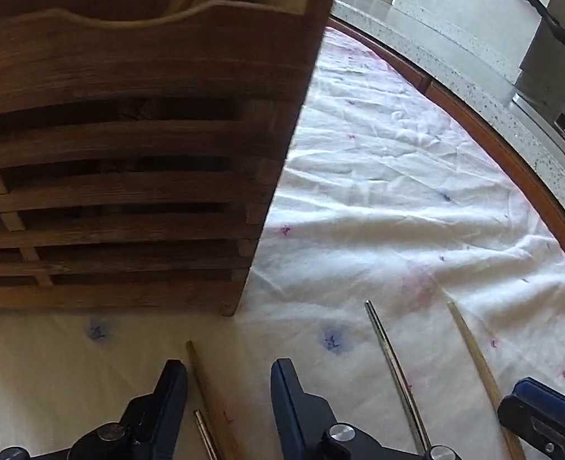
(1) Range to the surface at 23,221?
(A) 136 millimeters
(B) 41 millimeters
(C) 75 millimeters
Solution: C
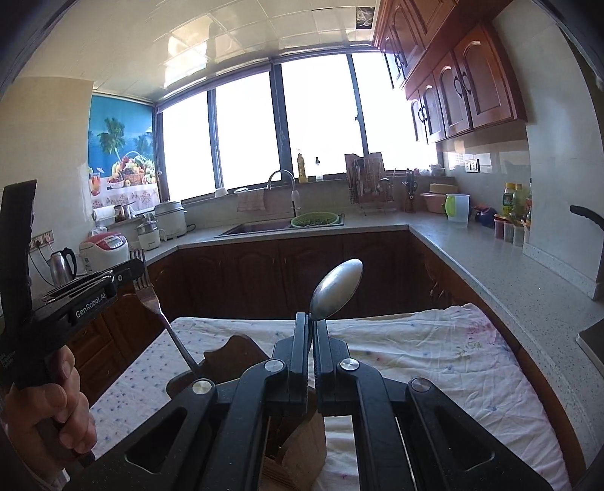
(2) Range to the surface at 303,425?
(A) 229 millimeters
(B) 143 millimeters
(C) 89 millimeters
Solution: B
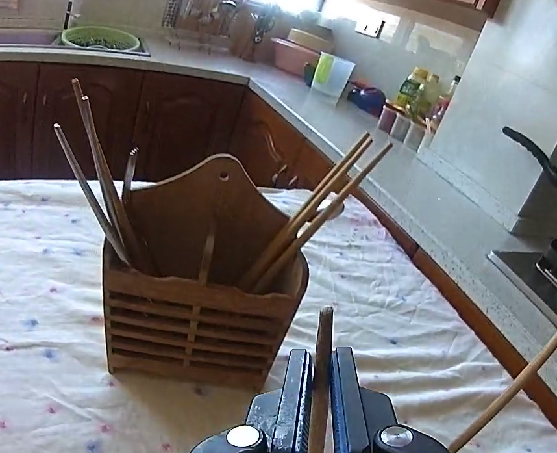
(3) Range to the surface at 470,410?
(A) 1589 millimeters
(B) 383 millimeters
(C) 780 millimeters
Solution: B
